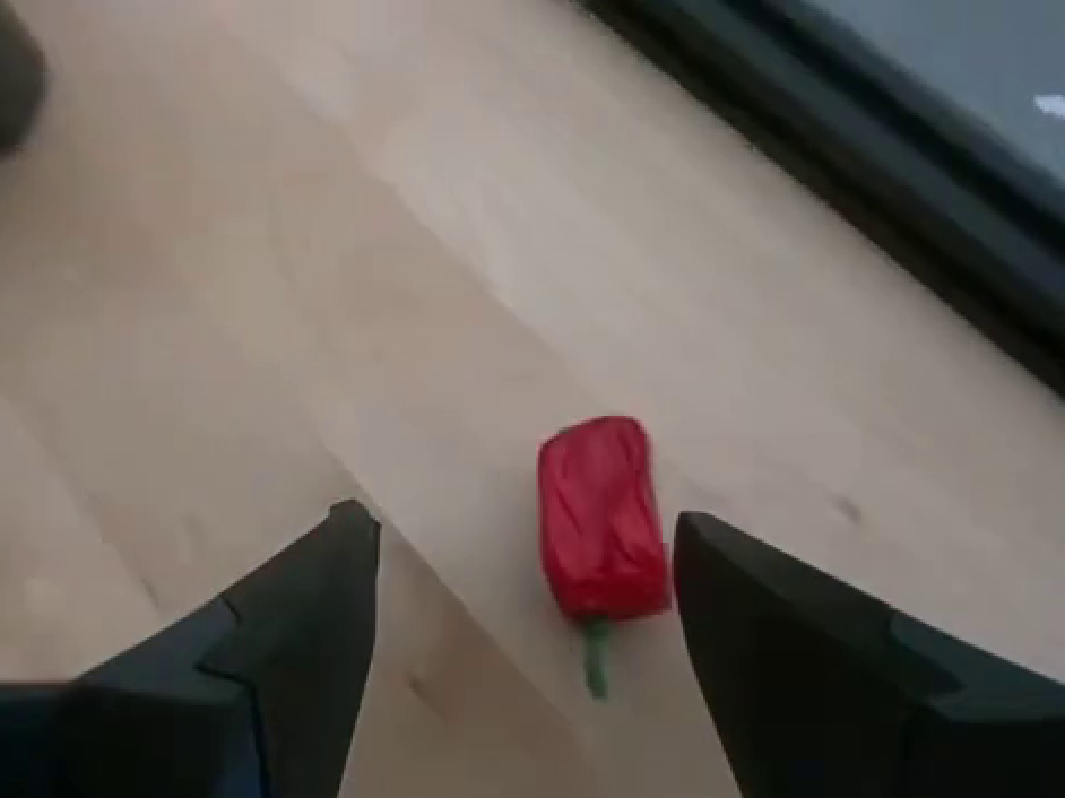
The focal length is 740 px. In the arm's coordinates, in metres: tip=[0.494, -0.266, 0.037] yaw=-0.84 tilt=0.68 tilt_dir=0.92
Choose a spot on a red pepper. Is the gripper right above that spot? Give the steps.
Red pepper: pixel (602, 541)
Going straight down, the gripper lands at: (545, 550)
Offset right in the picture ~ 0.010 m
Offset up in the picture ~ 0.002 m
Picture right, in the arm's axes = (cos(yaw), sin(yaw)) = (cos(-0.84), sin(-0.84)) = (0.667, -0.745)
Picture up, in the arm's axes = (-sin(yaw), cos(yaw)) = (0.745, 0.667)
Move = offset right * picture right + offset up * picture up = 0.010 * (0.667, -0.745) + 0.002 * (0.745, 0.667) = (0.008, -0.006) m
New position = tip + move = (0.494, -0.266) + (0.008, -0.006) = (0.502, -0.272) m
Distance to move = sqrt(0.008**2 + (-0.006)**2) = 0.010 m
Lined up (within 0.02 m)? 0.010 < 0.02, so yes
